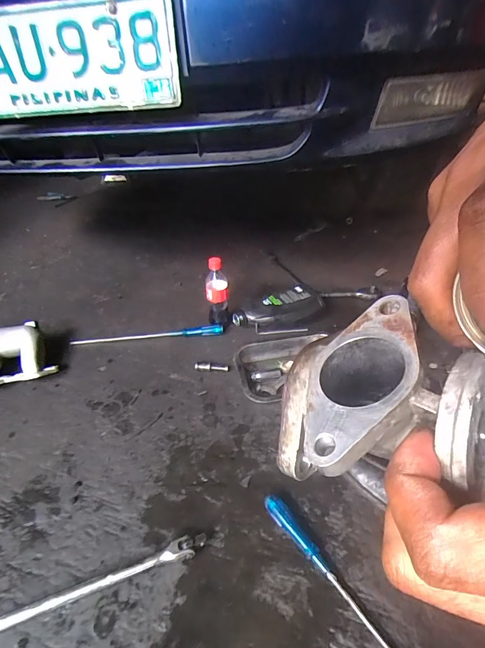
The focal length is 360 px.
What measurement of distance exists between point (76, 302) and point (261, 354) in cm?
63.0

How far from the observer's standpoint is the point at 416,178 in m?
1.26

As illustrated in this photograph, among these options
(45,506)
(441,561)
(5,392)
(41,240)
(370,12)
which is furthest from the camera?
(41,240)

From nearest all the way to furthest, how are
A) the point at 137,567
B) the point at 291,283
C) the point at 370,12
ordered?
1. the point at 137,567
2. the point at 370,12
3. the point at 291,283

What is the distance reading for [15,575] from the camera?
1.728 feet

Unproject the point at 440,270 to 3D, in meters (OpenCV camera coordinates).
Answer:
(0.090, -0.024, 0.164)

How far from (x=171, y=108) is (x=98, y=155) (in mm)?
191

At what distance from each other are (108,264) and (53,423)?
0.69 metres

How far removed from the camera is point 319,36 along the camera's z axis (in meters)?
0.66

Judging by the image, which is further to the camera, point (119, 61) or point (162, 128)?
point (162, 128)

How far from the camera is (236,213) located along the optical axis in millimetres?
1480

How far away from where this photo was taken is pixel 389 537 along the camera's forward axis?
5.56 inches

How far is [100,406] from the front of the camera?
0.77m

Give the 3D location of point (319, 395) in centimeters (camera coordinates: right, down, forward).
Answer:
(3.5, 3.3, 16.6)

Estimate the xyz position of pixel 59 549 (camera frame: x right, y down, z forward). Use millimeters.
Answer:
(-280, 345, 553)

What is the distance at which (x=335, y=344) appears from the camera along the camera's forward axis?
7.21 inches

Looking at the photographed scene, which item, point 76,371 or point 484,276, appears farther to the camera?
point 76,371

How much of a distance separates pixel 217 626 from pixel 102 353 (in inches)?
24.68

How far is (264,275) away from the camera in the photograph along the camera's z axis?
3.902 ft

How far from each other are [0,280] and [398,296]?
4.427 feet

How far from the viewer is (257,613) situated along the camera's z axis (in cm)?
48.0

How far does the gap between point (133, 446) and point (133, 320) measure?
433 mm
